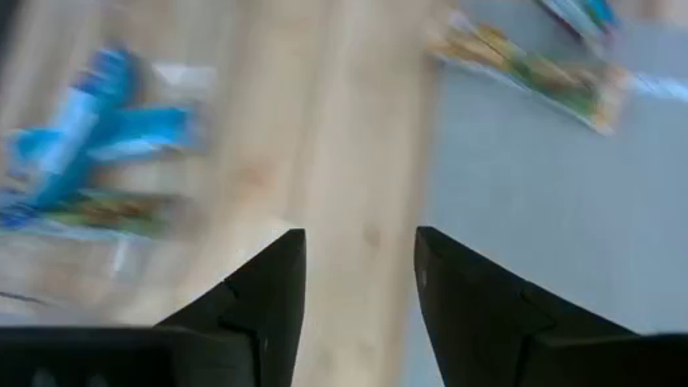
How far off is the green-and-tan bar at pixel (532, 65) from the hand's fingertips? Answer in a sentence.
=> From the end effector fingertips to the green-and-tan bar at pixel (532, 65) it is 25.2 cm.
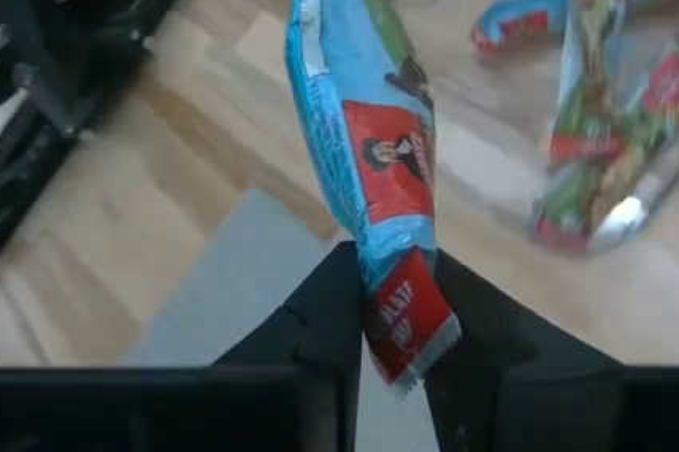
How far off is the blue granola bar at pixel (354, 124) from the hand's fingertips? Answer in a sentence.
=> From the end effector fingertips to the blue granola bar at pixel (354, 124) it is 3.3 cm.
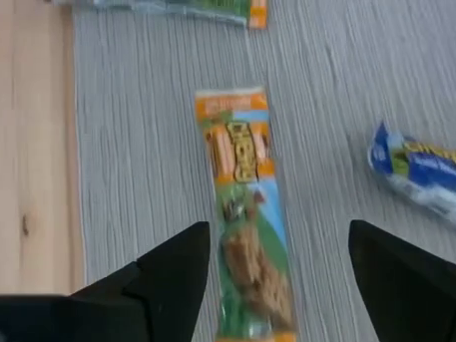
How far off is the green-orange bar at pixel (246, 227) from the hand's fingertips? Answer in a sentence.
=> From the end effector fingertips to the green-orange bar at pixel (246, 227) it is 4.7 cm.
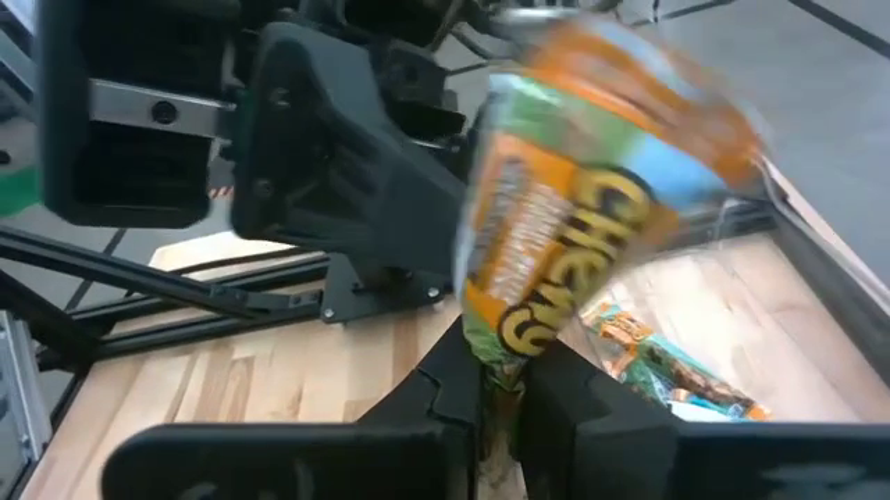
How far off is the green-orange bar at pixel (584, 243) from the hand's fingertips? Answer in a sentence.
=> From the end effector fingertips to the green-orange bar at pixel (584, 243) it is 4.3 cm.
